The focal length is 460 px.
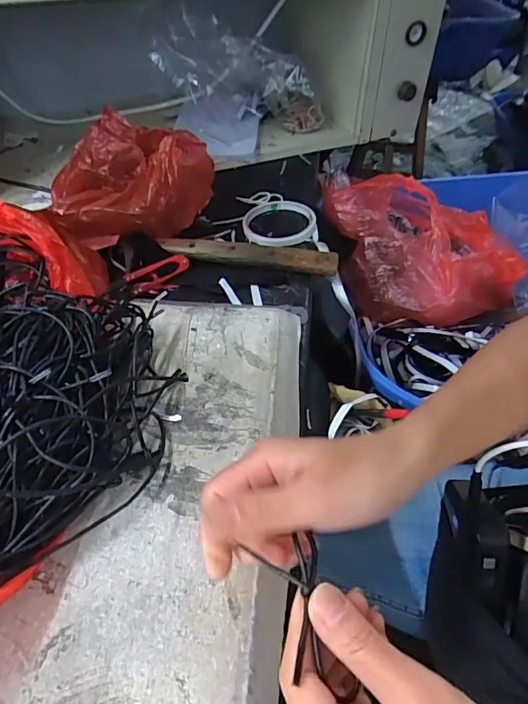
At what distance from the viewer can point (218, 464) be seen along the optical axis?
1.042 ft

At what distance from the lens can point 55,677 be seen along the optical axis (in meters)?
0.236

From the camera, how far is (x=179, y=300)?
1.523 feet

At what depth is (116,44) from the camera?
0.630m

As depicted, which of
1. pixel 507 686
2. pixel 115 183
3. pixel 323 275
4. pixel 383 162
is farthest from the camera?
pixel 383 162

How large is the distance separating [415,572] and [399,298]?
36.4cm

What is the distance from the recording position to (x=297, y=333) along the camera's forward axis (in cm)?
41.7

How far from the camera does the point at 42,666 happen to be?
23.9cm

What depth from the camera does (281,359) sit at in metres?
0.386

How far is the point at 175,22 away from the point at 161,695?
69.1cm

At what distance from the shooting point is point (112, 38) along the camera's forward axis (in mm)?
613

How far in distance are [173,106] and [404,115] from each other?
1.211 ft

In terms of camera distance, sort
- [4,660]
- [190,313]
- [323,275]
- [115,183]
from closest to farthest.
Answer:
[4,660] → [190,313] → [323,275] → [115,183]

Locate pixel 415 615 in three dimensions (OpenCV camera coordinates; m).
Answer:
(0.134, 0.233, 0.408)

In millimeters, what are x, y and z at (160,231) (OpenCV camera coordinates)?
(-109, -127, 487)

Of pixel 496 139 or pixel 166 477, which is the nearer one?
pixel 166 477

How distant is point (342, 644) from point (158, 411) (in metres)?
0.205

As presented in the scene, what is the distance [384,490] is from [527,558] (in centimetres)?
17.2

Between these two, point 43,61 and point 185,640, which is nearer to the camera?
point 185,640

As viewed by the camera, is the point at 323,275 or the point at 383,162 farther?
the point at 383,162

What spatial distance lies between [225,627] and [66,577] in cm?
9.7

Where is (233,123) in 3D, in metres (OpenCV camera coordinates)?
(-0.044, -0.333, 0.672)

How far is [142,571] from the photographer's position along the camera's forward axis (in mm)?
271
